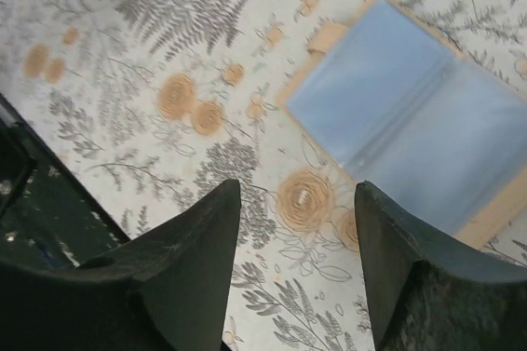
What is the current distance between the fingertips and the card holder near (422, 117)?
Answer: 11.8cm
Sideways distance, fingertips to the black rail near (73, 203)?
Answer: left 20.2cm
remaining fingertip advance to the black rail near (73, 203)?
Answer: 10.5cm
